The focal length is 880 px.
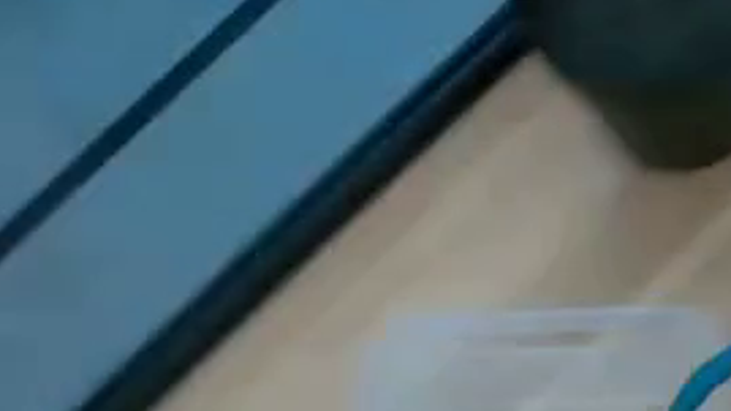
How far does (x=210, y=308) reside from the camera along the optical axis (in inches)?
18.61

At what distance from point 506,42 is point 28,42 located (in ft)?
6.23

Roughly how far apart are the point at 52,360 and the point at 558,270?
151.0 centimetres

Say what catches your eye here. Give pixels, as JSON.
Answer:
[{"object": "clear bin", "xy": [504, 406]}]

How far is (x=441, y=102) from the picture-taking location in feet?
1.57

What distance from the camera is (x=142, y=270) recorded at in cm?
174.9

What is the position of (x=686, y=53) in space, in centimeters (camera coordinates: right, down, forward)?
(12.4, -6.0, 33.4)

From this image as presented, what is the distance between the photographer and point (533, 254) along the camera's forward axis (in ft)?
1.38

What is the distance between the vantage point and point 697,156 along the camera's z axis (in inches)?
15.44

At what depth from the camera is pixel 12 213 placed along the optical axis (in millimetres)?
1961

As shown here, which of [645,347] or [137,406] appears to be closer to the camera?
[645,347]

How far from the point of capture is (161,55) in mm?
1998

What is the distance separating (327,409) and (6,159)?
5.814 feet

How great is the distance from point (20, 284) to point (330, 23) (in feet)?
2.58

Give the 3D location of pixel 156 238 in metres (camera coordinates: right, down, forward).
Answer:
(-0.376, 0.067, 1.772)

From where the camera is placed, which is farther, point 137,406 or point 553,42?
point 137,406

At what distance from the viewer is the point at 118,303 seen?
5.709 feet

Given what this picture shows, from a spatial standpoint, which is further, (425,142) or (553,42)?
(425,142)
